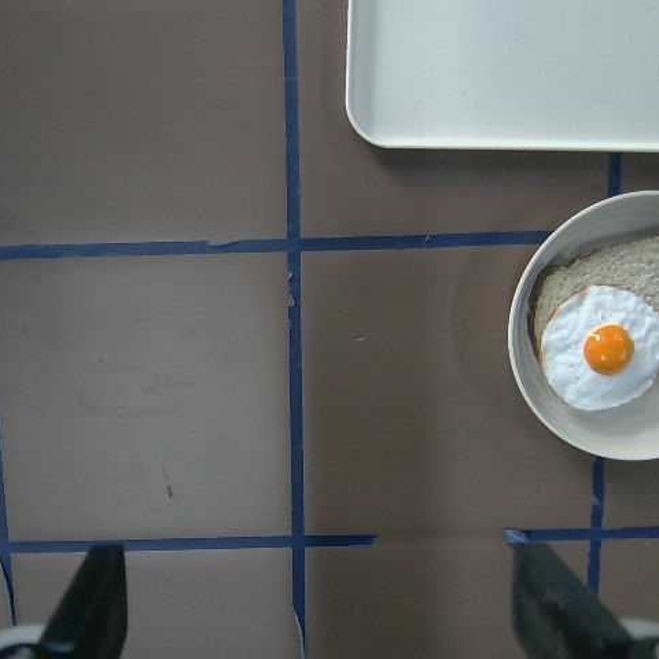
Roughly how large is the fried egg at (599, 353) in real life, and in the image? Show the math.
Real size ≈ 9.0 cm
Edges: (574, 405), (629, 293)
Apparent size = √((629 - 574)² + (405 - 293)²) = 125 px
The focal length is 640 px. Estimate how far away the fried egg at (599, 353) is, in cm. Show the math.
Depth = focal length × real size / apparent size = 640 × 9.0 / 125 = 46.1 cm
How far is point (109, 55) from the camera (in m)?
0.466
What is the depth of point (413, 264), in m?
0.484
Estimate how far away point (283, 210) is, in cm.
48.0
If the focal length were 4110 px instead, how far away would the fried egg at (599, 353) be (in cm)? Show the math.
Depth = focal length × real size / apparent size = 4110 × 9.0 / 125 = 295.9 cm
